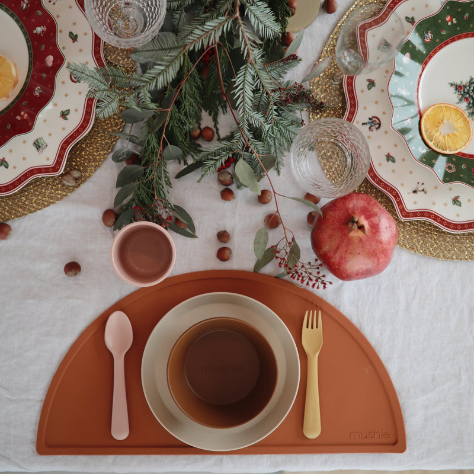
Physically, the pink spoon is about 6.3 inches in length.
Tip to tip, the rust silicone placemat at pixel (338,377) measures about 16.8 inches.
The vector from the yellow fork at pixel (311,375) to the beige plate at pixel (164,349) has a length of 7.3 inches.
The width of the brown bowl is 5.3 inches.
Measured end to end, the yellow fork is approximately 6.2 inches.
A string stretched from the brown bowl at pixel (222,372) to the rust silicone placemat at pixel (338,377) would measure 5.8 inches.
